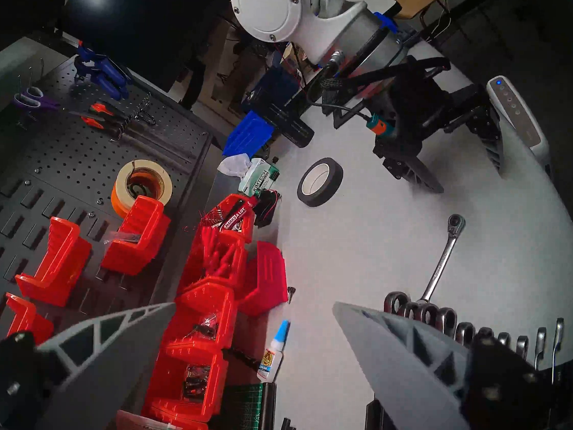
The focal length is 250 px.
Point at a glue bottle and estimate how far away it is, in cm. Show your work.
Pixel: (272, 357)
Opposite edges: (263, 382), (286, 320)
Span in the image = √((286 - 263)² + (382 - 320)²) = 66 px
True span ≈ 11.0 cm
Distance = focal length × true span / span in the image = 250 × 11.0 / 66 = 41.7 cm
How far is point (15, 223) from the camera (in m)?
0.410
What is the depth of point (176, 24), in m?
0.514
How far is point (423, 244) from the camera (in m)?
0.303
